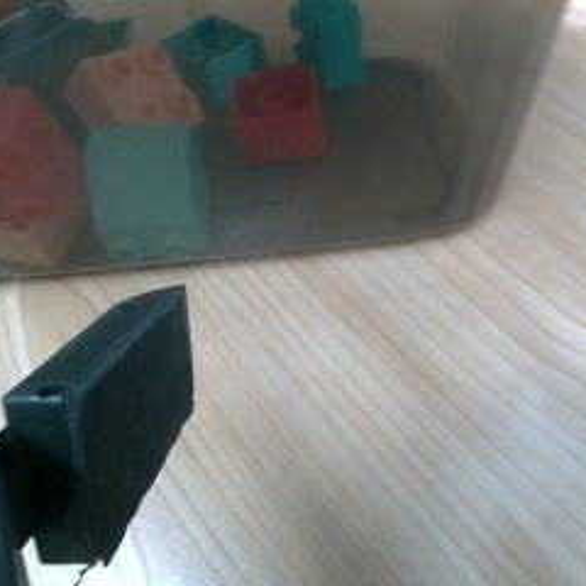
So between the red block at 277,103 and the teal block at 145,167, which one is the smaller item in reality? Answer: The red block.
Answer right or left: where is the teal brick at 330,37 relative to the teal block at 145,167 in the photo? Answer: Right.
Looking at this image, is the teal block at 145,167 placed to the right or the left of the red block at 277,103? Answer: Left.
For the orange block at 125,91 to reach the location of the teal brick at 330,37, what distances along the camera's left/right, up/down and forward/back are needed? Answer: Right by 1.9 in, then up by 0.3 in, then back by 0.3 in.
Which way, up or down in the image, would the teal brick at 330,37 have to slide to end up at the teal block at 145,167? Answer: Down.
